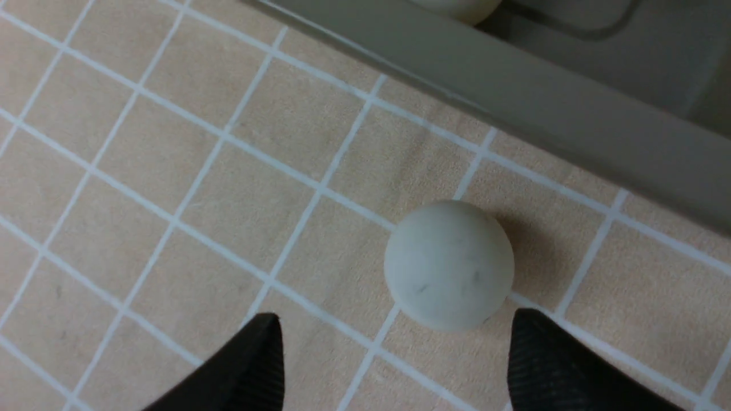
(1) How much distance separates the camera from pixel [328, 250] (inches)?
Solution: Approximately 7.6 inches.
(2) How much distance separates the camera from pixel [437, 394] (inches)?
Solution: Approximately 6.9 inches.
(3) How much distance separates the camera from pixel [360, 97] (inches)?
Solution: Approximately 7.9 inches.
(4) How much distance separates the camera from pixel [292, 202] (inches)?
Solution: Approximately 7.8 inches.
(5) How much distance separates the camera from pixel [643, 273] (inches)?
Solution: Approximately 6.6 inches.
(6) How much distance separates the camera from pixel [39, 227] (inches)?
Solution: Approximately 8.8 inches.
(7) what is distance between pixel [39, 227] and pixel [643, 273]
(Unit: inches)
Solution: Roughly 9.3 inches.
